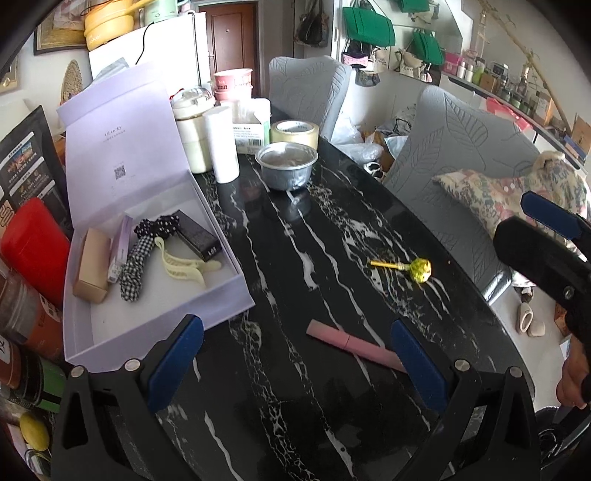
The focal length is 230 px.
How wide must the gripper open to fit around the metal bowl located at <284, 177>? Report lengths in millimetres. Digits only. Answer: 75
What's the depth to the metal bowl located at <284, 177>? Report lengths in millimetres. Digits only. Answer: 322
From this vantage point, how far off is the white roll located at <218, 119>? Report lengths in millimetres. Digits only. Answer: 288
